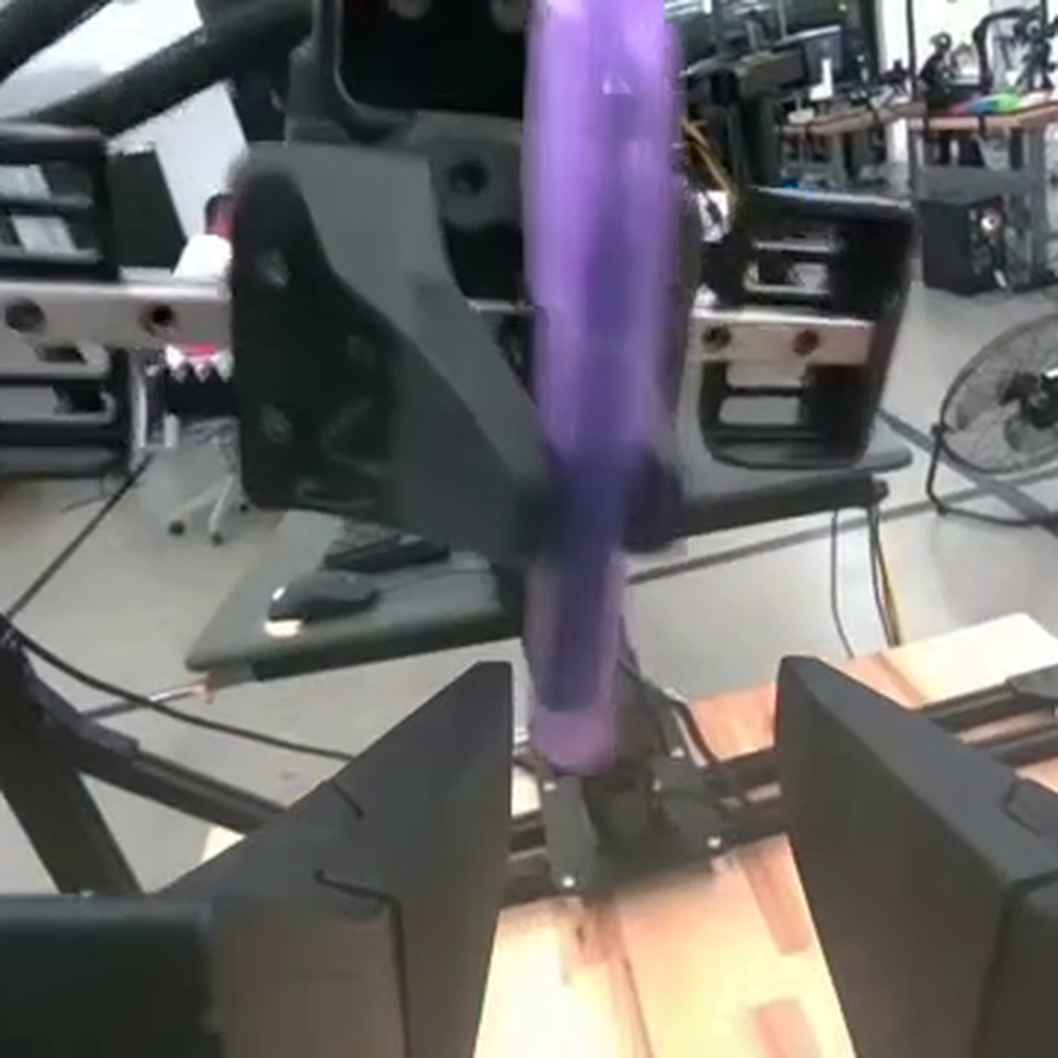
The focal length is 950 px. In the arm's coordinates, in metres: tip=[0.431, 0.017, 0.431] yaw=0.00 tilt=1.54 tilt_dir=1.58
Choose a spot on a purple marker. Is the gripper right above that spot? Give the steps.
Purple marker: at (595, 442)
Spot straight below the gripper: (653, 697)
Gap right in the picture ≈ -0.001 m
Gap up in the picture ≈ 0.006 m
Picture right, in the arm's axes = (cos(yaw), sin(yaw)) = (cos(0.00), sin(0.00)) = (1.000, 0.000)
Picture up, in the arm's axes = (-sin(yaw), cos(yaw)) = (0.000, 1.000)
Move = gap right * picture right + gap up * picture up = -0.001 * (1.000, 0.000) + 0.006 * (0.000, 1.000) = (-0.001, 0.006) m
New position = tip + move = (0.431, 0.017) + (-0.001, 0.006) = (0.430, 0.023) m
Distance to move = sqrt((-0.001)^2 + 0.006^2) = 0.006 m
Lined up (within 0.02 m)? 0.006 < 0.02, so yes
